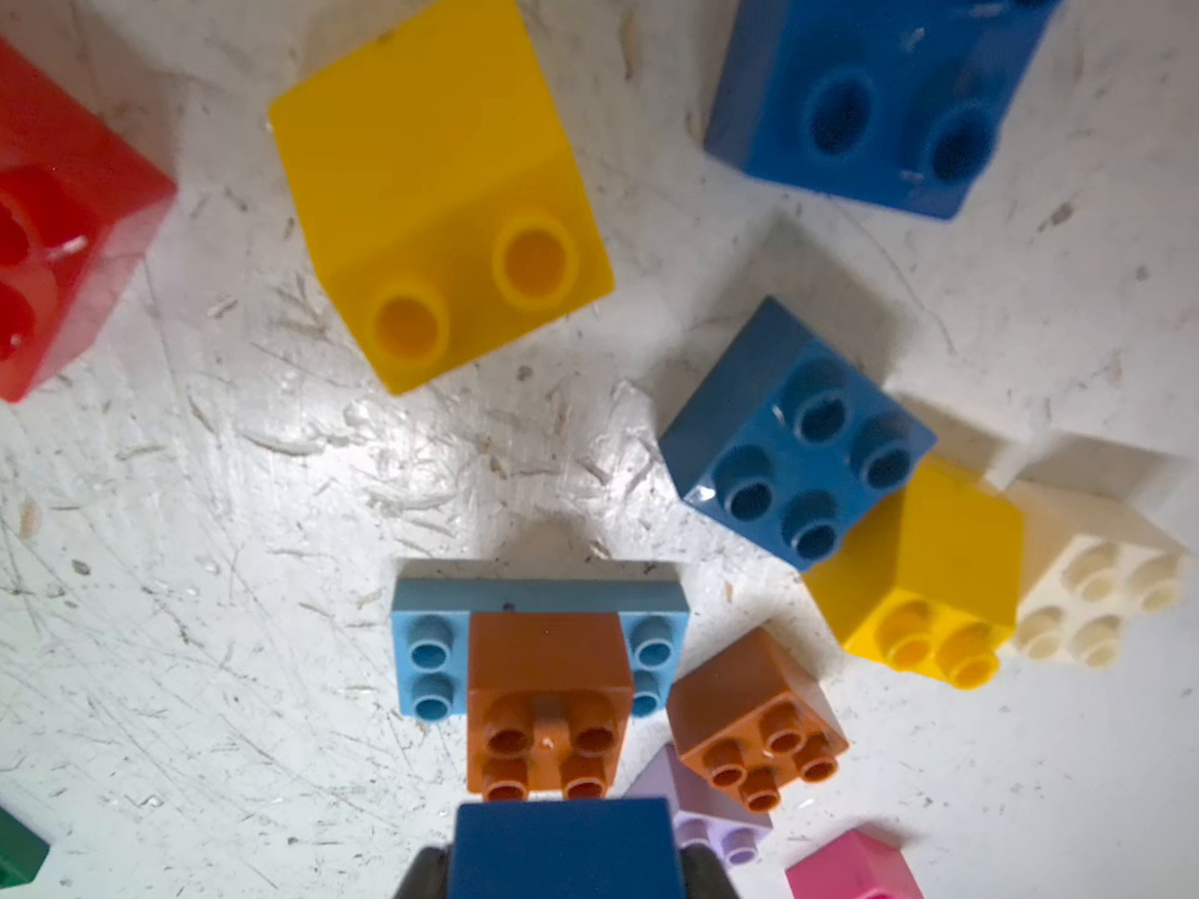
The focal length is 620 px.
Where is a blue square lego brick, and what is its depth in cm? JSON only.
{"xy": [787, 446], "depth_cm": 9.9}
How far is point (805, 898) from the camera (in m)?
0.216
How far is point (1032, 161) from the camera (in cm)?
9.6
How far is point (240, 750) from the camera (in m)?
0.158
